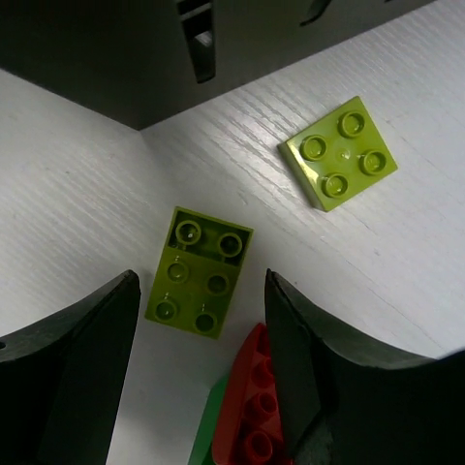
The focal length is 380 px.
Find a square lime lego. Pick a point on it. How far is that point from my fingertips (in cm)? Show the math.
Where the fingertips would meet: pixel (201, 280), depth ≈ 14.9 cm
Square lime lego: pixel (339, 153), depth ≈ 14.0 cm
Ahead = object depth - fingertip depth = 14.0 - 14.9 = -0.9 cm
Right of the fingertips ≈ 5.2 cm
Down from the fingertips ≈ -4.8 cm
Straight-line distance = √(ahead² + right² + down²) = √((-0.9)² + 5.2² + (-4.8)²) = 7.1 cm
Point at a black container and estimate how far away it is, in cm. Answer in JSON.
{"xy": [198, 47], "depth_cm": 8.7}
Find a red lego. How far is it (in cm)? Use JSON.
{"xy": [251, 418], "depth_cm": 13.2}
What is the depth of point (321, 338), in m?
0.083
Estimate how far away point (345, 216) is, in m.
0.164
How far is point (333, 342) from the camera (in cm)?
8.1
